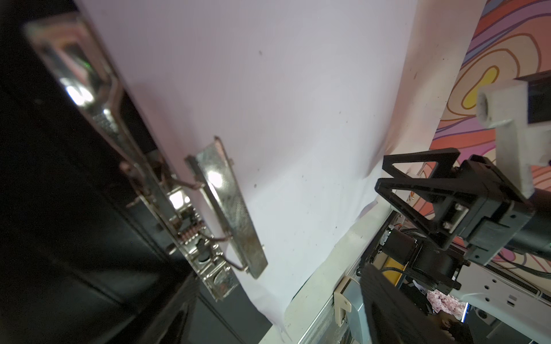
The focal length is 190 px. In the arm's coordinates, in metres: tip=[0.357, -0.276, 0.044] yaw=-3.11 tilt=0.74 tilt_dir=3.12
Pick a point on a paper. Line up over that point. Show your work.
Paper: pixel (278, 76)
Spot straight below the gripper: (266, 270)
Gap right in the image ≈ 0.022 m
Gap up in the image ≈ 0.082 m
Image right, in the arm's axes = (cos(yaw), sin(yaw)) = (cos(-3.11), sin(-3.11)) = (-1.000, -0.032)
Image up, in the arm's axes = (-sin(yaw), cos(yaw)) = (0.032, -1.000)
Move = gap right × image right + gap up × image up = 0.022 × (-1.000, -0.032) + 0.082 × (0.032, -1.000) = (-0.019, -0.083) m
Target = tip + move = (0.357, -0.276) + (-0.019, -0.083) = (0.338, -0.359) m
Length of the move = √((-0.019)² + (-0.083)²) = 0.085 m
Lined up to begin with (within 0.02 m)? 0.085 ≥ 0.02, so no
